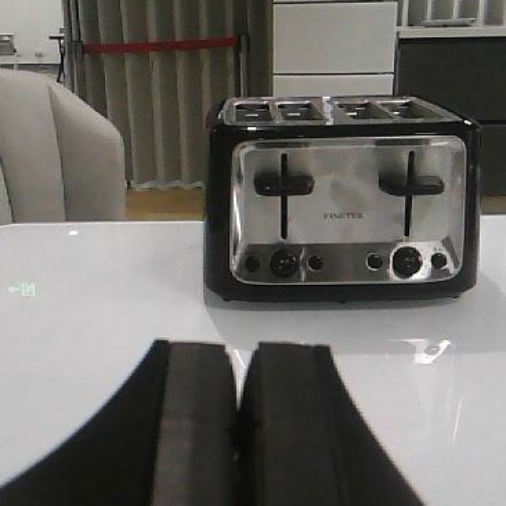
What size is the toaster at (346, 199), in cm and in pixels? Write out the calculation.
Actual size ≈ 25.2 cm
Edge pixels: (206, 199), (477, 199)
Size in pixels = 477 − 206 = 271 px
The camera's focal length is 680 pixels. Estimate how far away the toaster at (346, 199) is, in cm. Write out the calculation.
Distance = focal length × actual size / size in pixels = 680 × 25.2 / 271 = 63.2 cm
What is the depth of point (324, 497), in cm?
7.7
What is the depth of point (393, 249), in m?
0.64
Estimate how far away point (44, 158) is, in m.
1.65
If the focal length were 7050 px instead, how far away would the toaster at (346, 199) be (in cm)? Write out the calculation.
Distance = focal length × actual size / size in pixels = 7050 × 25.2 / 271 = 655.6 cm
